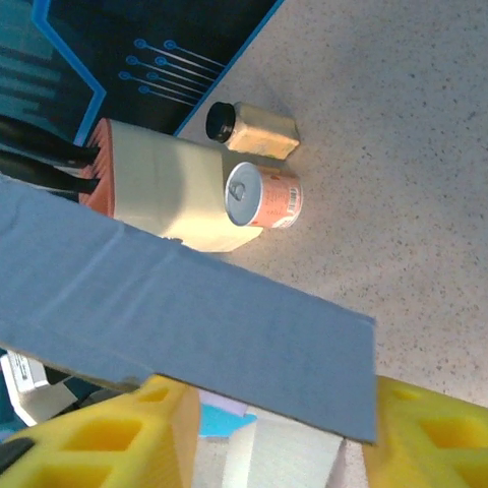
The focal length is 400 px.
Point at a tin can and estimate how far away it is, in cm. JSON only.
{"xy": [262, 195], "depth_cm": 43.7}
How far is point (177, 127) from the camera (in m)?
0.789
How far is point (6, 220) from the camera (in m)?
0.073
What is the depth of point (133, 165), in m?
0.429
